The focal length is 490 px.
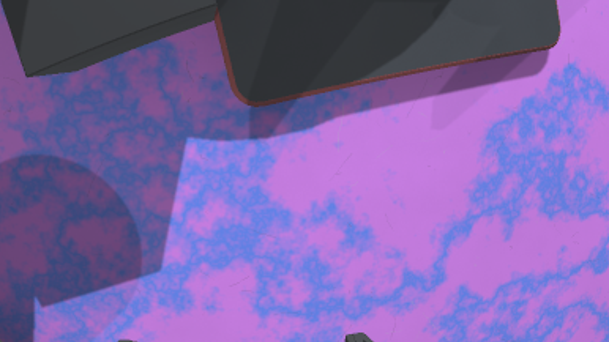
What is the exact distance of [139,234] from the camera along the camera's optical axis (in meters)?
0.188

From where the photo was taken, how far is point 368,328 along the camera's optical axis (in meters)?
0.220

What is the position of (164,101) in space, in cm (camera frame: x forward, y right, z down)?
(17.9, -5.3, -2.7)

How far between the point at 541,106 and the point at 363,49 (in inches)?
3.81

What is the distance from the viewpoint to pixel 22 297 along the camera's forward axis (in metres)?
0.183

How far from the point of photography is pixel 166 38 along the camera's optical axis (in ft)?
0.569

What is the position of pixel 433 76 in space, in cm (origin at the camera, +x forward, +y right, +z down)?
(19.8, 5.4, -4.0)

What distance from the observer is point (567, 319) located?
9.79 inches

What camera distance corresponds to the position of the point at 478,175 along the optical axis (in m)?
0.213

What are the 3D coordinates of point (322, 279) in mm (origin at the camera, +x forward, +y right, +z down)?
(209, 8, 47)

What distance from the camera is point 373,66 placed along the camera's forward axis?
18.4 centimetres

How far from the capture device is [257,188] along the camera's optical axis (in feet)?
0.636

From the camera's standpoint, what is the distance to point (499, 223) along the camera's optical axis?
222 millimetres
